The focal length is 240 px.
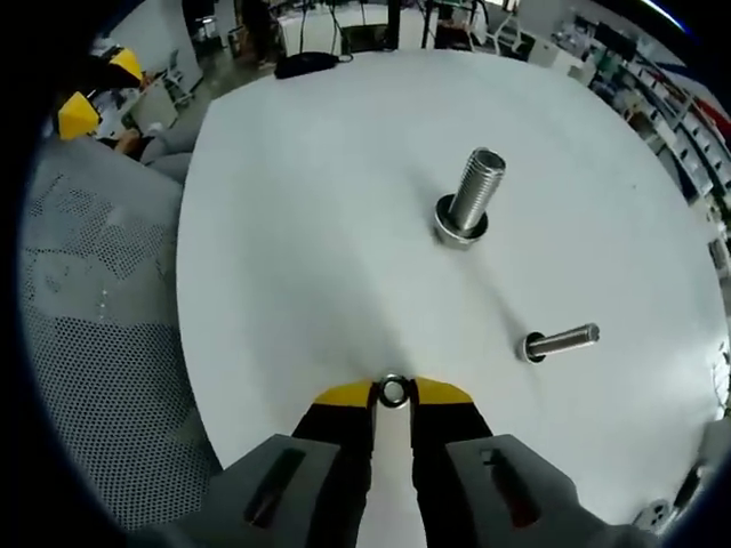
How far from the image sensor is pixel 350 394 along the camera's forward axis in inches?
3.48

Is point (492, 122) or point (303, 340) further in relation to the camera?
point (492, 122)

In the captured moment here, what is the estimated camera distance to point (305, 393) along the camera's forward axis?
122 mm

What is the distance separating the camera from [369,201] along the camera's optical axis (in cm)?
17.2

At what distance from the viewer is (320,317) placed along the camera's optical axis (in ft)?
0.46

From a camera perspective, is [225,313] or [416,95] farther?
[416,95]

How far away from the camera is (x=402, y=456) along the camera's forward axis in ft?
0.35

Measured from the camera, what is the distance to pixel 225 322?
0.14 m

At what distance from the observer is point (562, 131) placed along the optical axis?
24.0cm

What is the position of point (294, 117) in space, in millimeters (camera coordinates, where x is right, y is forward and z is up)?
(-102, 225, 183)

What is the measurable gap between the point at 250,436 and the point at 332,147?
0.780 ft

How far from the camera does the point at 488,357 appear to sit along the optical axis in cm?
13.0

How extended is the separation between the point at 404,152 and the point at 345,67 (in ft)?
0.89

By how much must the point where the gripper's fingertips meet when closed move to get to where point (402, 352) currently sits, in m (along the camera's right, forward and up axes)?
(0.001, 0.004, 0.011)

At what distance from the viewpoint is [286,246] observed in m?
0.16

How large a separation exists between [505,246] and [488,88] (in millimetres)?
310

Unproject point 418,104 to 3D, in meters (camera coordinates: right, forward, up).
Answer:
(0.044, 0.233, 0.201)

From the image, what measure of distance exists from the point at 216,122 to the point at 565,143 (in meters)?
0.51

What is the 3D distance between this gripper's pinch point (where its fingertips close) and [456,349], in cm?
3.4

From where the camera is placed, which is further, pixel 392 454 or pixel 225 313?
pixel 225 313

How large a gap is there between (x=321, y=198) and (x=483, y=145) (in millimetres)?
168

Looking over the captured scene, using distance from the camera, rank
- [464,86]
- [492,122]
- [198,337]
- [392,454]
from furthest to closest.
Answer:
[464,86]
[492,122]
[198,337]
[392,454]

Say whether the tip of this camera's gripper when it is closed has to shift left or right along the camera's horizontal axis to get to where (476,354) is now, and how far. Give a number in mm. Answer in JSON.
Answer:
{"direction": "right", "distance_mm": 45}

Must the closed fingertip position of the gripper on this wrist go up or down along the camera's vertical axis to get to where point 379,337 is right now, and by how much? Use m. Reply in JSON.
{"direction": "up", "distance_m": 0.019}

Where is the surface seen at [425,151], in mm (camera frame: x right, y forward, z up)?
(39, 196, 111)

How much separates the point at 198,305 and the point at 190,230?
78 millimetres

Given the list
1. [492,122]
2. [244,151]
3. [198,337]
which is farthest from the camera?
[492,122]
